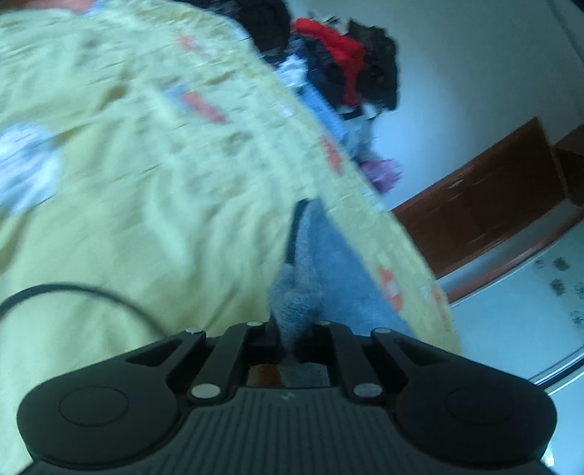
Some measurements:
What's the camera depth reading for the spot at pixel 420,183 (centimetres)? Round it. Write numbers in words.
Two hundred twenty-eight centimetres.
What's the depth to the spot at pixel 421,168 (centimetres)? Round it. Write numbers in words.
Two hundred twenty-three centimetres.
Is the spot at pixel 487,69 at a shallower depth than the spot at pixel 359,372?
Nope.
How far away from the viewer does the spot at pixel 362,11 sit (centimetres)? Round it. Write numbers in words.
One hundred seventy-seven centimetres.
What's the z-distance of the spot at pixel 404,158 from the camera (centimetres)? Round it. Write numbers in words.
Two hundred twenty-five centimetres.
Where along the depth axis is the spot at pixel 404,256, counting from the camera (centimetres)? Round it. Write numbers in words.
Sixty-nine centimetres.
